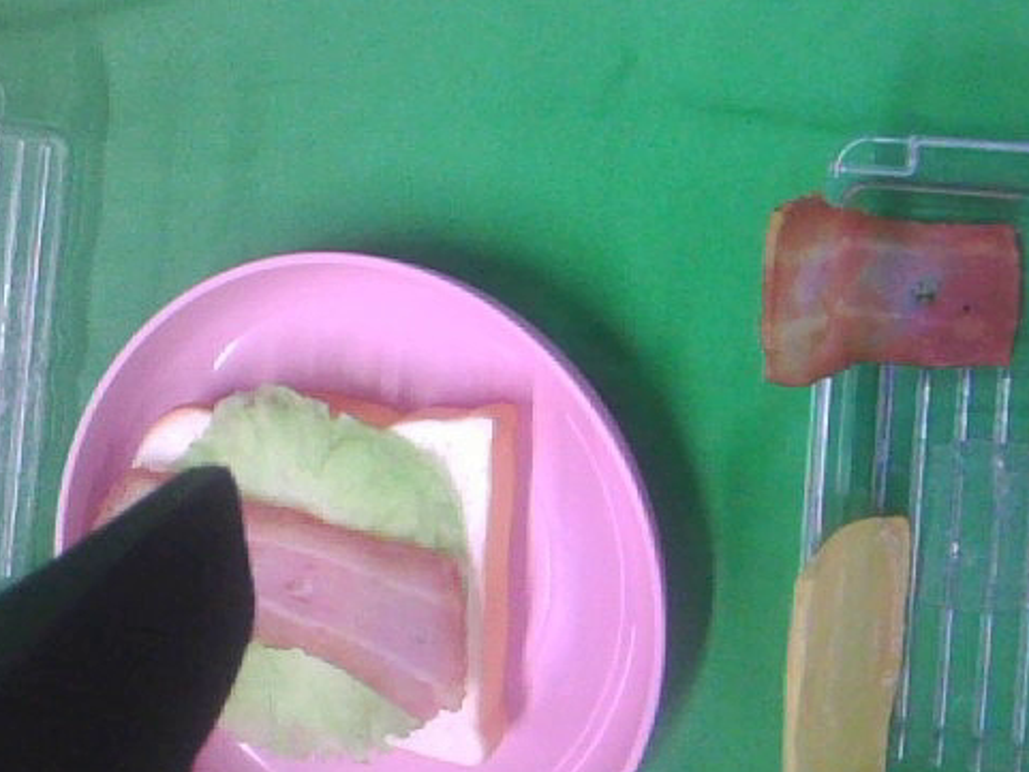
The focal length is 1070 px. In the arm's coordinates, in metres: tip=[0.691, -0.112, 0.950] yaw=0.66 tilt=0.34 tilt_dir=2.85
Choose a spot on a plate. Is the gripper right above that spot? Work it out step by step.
Plate: pixel (392, 332)
Going straight down, the gripper lands at: (759, 284)
Error right in the picture ≈ -0.121 m
Error up in the picture ≈ -0.020 m
Picture right, in the arm's axes = (cos(yaw), sin(yaw)) = (cos(0.66), sin(0.66)) = (0.790, 0.613)
Picture up, in the arm's axes = (-sin(yaw), cos(yaw)) = (-0.613, 0.790)
Move = error right * picture right + error up * picture up = -0.121 * (0.790, 0.613) + (-0.020) * (-0.613, 0.790) = (-0.083, -0.090) m
New position = tip + move = (0.691, -0.112) + (-0.083, -0.090) = (0.608, -0.202) m
Length of the move = sqrt((-0.083)^2 + (-0.090)^2) = 0.122 m
Lined up (within 0.02 m)? 0.122 >= 0.02, so no
